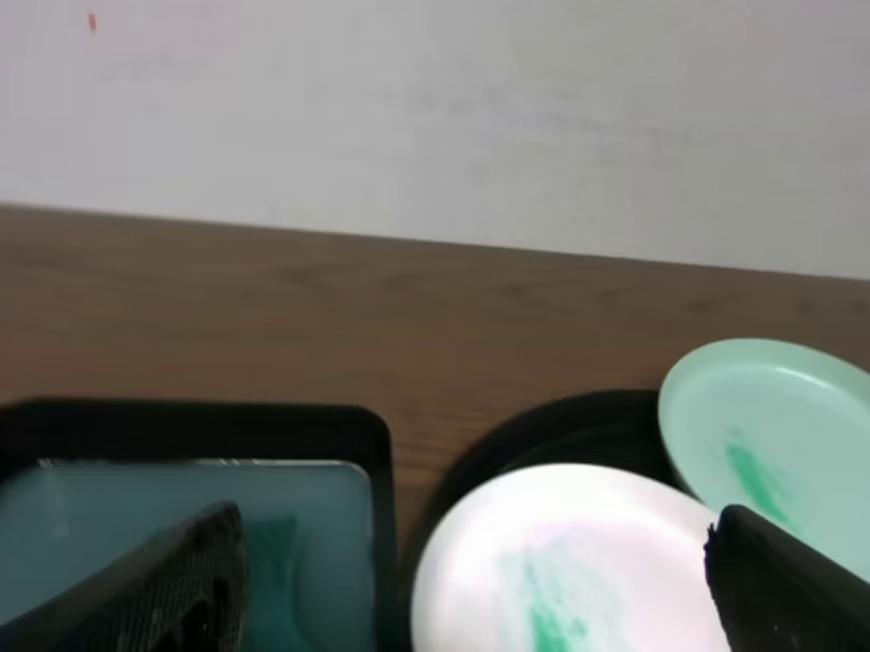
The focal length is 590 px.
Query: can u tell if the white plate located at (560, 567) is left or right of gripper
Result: right
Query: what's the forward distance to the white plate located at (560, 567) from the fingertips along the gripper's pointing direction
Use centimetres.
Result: 13.5cm
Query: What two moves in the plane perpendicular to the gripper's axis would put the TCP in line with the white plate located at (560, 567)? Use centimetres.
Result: right: 4.0cm, down: 16.0cm
